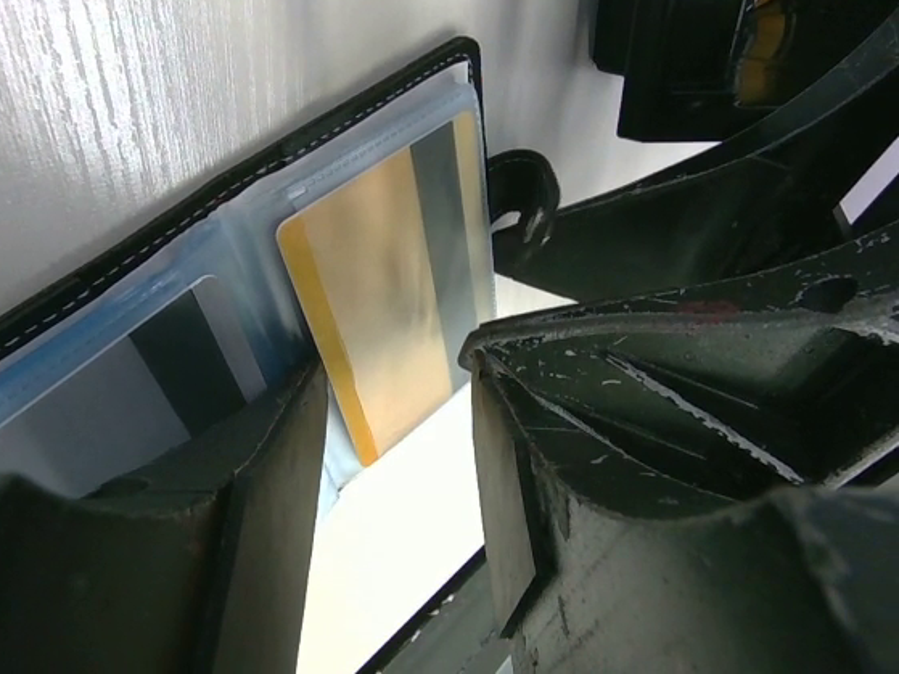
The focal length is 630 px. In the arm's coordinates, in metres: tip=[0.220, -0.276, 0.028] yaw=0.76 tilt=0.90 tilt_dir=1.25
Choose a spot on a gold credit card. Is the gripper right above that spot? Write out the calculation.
Gold credit card: pixel (389, 254)
Going straight down, the gripper lands at: (374, 357)
Offset right in the image ≈ 0.005 m
Offset up in the image ≈ 0.027 m
Image right, in the arm's axes = (cos(yaw), sin(yaw)) = (cos(0.76), sin(0.76)) = (0.725, 0.689)
Image up, in the arm's axes = (-sin(yaw), cos(yaw)) = (-0.689, 0.725)
Move = offset right · image right + offset up · image up = 0.005 · (0.725, 0.689) + 0.027 · (-0.689, 0.725) = (-0.015, 0.023) m
Goal = tip + move = (0.220, -0.276) + (-0.015, 0.023) = (0.205, -0.253) m
Length of the move = √((-0.015)² + 0.023²) = 0.027 m
Lined up (within 0.02 m)? 0.027 ≥ 0.02, so no
